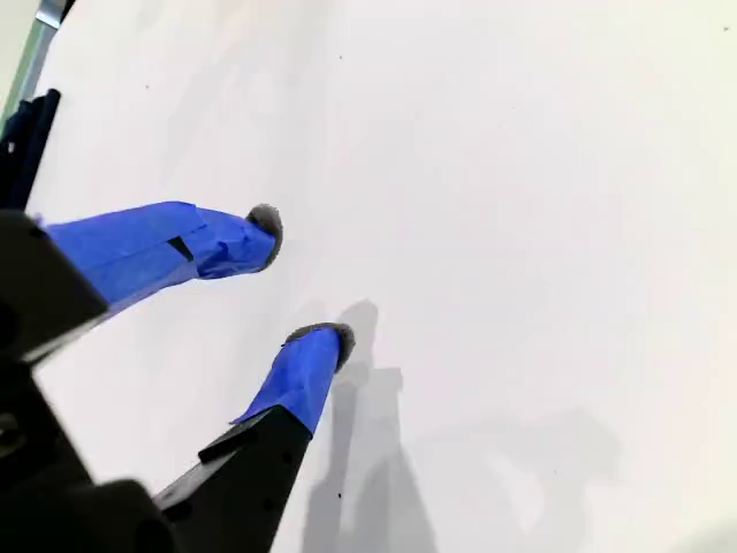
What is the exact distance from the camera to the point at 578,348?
11.7cm

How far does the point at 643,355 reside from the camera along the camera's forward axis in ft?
0.354

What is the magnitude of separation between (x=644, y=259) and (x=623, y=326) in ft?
0.049

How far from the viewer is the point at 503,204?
5.41 inches

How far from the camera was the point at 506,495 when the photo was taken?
4.72 inches

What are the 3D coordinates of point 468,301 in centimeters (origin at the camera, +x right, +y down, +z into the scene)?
(2.5, 0.7, 13.8)

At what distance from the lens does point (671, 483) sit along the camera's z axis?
0.328 feet

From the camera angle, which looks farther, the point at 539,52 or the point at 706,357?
the point at 539,52

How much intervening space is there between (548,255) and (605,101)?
39 millimetres

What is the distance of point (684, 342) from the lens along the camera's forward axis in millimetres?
104

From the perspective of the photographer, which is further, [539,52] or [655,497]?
[539,52]

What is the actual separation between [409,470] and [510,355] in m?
0.042

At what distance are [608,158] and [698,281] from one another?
3.5 cm

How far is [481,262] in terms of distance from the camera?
13.8cm

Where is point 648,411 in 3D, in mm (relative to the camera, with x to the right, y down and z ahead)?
(55, 27, 105)

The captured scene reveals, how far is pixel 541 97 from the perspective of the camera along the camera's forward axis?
0.451 feet

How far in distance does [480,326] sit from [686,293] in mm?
46

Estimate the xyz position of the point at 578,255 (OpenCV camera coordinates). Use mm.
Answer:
(48, -5, 121)

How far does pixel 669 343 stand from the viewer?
10.5cm

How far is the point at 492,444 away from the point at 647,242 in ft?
0.189
